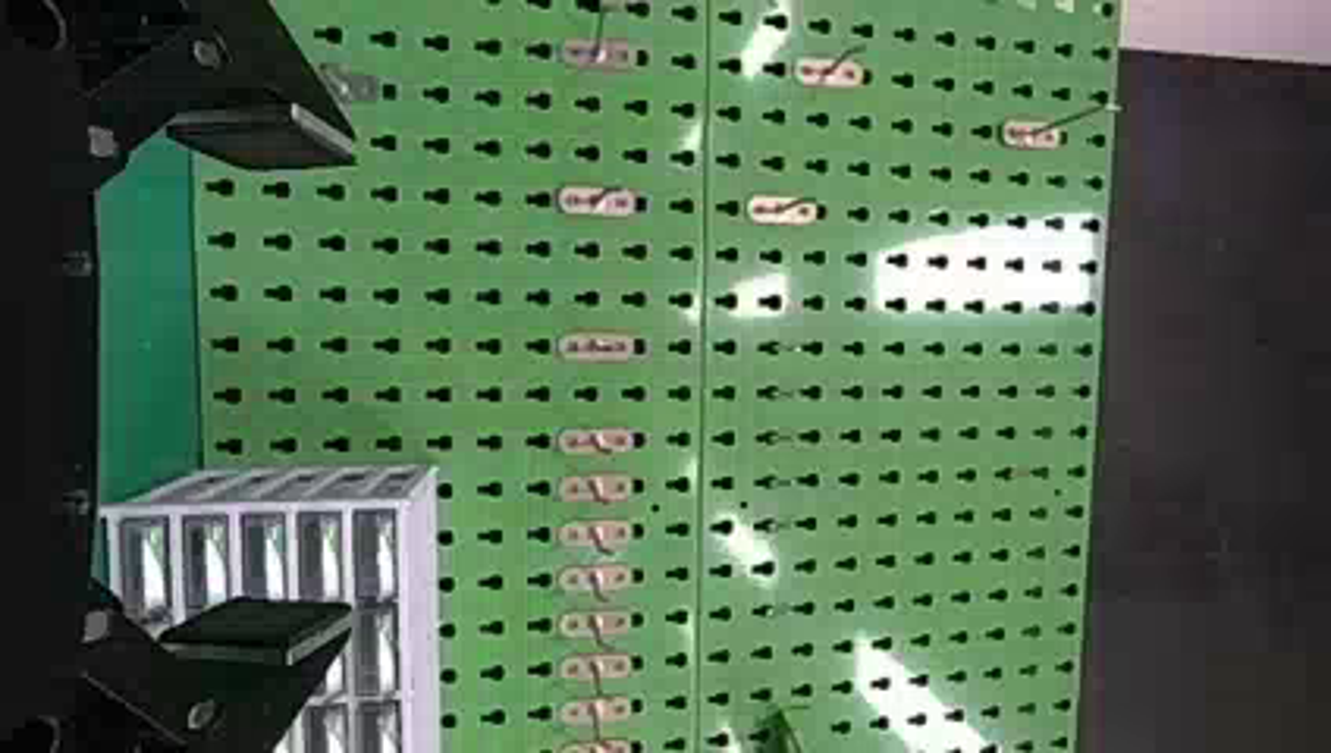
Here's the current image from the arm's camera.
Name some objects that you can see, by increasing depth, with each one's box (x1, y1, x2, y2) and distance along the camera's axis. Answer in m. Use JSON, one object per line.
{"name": "white plastic drawer cabinet", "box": [104, 467, 439, 753], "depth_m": 0.531}
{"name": "green perforated pegboard", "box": [198, 0, 1118, 753], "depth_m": 0.729}

